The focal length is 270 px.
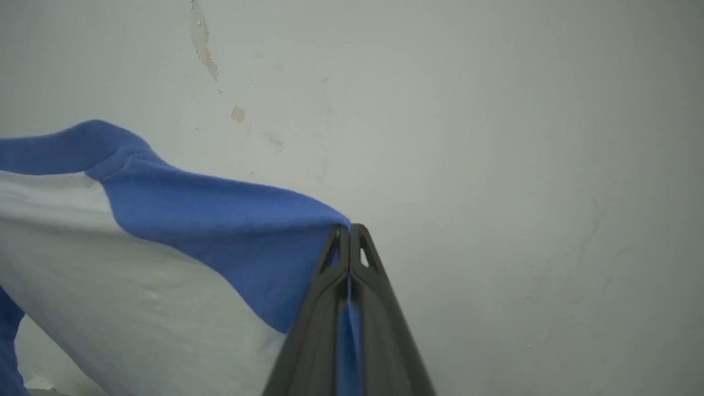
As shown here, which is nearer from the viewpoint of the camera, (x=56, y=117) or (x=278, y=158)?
(x=278, y=158)

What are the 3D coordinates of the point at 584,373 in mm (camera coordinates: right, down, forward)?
(244, 184, 270)

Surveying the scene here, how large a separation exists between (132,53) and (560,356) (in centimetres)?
58.7

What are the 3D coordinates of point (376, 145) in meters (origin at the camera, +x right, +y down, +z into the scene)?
(0.032, -0.066, 0.348)

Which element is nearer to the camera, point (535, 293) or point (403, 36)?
point (535, 293)

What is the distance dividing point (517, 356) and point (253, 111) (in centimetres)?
38.3

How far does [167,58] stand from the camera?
30.0cm

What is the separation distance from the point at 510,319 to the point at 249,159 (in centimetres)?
32.4

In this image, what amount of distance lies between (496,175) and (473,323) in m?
0.167

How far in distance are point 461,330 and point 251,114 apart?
324 mm

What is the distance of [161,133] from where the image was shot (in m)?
0.316

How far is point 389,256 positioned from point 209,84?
10.63 inches

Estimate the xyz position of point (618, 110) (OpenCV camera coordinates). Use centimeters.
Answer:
(31.4, -10.2, 30.5)

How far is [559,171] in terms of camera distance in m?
0.320

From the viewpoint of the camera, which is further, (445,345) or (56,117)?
(56,117)

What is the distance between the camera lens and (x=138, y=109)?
319mm

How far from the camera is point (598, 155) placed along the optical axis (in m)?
0.311

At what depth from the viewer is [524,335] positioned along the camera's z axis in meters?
0.277

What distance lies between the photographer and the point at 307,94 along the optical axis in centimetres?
29.7

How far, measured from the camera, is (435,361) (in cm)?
30.6

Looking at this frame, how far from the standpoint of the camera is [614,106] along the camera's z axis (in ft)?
0.999
